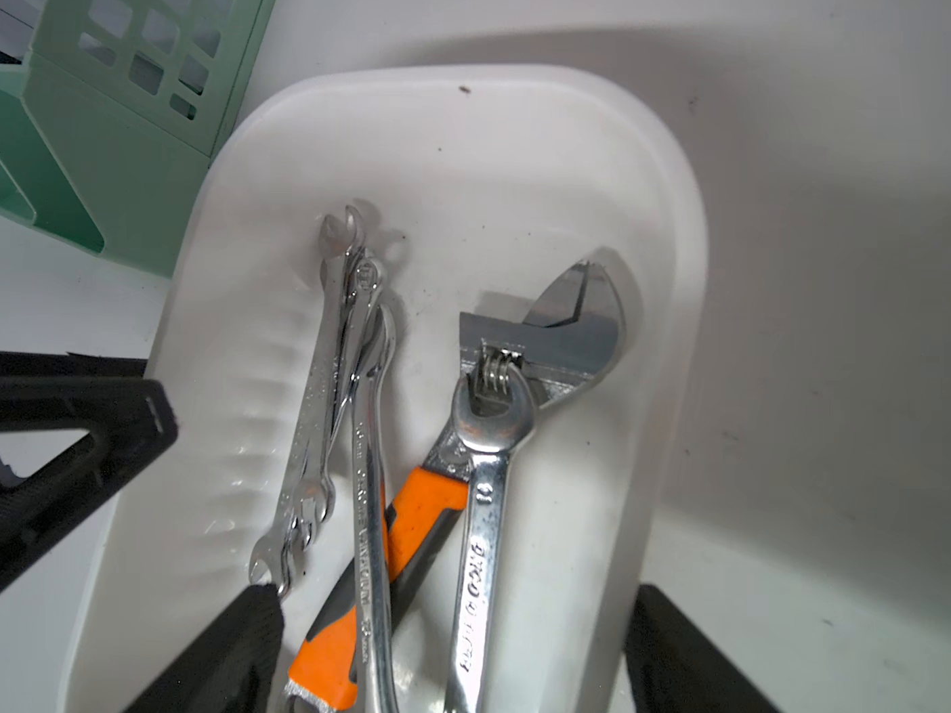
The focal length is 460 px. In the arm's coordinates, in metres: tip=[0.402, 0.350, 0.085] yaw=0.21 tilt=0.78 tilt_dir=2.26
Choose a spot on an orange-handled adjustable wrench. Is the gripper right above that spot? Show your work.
Orange-handled adjustable wrench: at (540, 339)
Where the gripper would land: (524, 551)
Gap right in the image ≈ 0.011 m
Gap up in the image ≈ 0.063 m
Image right, in the arm's axes = (cos(yaw), sin(yaw)) = (cos(0.21), sin(0.21)) = (0.978, 0.208)
Image up, in the arm's axes = (-sin(yaw), cos(yaw)) = (-0.208, 0.978)
Move = gap right × image right + gap up × image up = 0.011 × (0.978, 0.208) + 0.063 × (-0.208, 0.978) = (-0.002, 0.064) m
Goal = tip + move = (0.402, 0.350) + (-0.002, 0.064) = (0.400, 0.414) m
Length of the move = √((-0.002)² + 0.064²) = 0.064 m
Lined up (within 0.02 m)? 0.064 ≥ 0.02, so no
